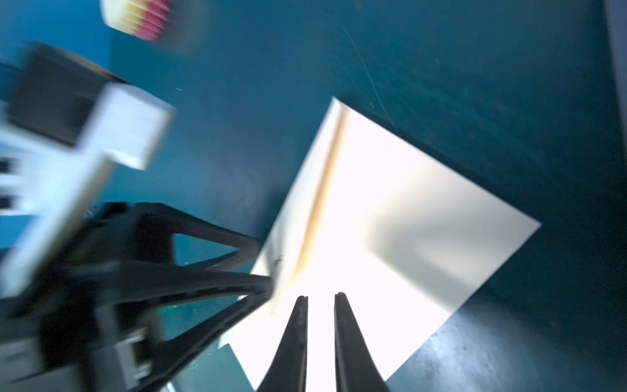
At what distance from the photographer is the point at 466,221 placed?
0.104 meters

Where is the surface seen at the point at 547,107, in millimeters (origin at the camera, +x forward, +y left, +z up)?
(88, -94, 29)

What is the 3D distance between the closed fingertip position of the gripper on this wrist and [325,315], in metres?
0.063

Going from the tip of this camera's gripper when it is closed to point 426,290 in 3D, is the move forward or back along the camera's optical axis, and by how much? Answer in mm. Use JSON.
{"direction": "forward", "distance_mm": 19}

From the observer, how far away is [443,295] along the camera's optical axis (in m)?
0.110

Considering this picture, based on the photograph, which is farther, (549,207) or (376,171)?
(376,171)

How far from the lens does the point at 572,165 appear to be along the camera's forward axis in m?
0.085

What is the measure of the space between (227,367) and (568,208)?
27.7 cm

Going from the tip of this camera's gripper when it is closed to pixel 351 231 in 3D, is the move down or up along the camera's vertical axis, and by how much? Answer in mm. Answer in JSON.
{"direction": "up", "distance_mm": 24}

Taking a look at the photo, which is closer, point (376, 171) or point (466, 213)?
point (466, 213)

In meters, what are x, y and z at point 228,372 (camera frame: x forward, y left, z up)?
(0.216, 0.084, -0.172)

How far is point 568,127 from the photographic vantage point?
85 mm

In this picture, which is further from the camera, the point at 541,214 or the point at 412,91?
the point at 412,91

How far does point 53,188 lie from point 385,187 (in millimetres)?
147

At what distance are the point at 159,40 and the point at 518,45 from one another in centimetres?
36.9

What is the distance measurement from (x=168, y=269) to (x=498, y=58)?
0.573ft

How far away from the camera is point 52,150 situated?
0.271 ft

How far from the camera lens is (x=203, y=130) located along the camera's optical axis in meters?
0.230

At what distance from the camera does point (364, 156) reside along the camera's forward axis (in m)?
0.130

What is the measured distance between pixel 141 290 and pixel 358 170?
118 millimetres

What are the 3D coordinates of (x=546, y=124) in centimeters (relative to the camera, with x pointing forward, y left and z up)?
(8.9, -9.4, 2.2)

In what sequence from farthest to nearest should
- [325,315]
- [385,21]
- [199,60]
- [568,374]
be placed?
[199,60] → [325,315] → [385,21] → [568,374]

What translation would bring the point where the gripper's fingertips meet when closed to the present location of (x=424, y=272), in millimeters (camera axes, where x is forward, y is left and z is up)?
(20, -57, 8)

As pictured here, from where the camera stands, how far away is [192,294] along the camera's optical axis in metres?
0.108

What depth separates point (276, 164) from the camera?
6.77 inches

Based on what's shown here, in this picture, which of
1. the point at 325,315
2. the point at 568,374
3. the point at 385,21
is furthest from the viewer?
the point at 325,315

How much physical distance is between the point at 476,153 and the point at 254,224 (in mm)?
159
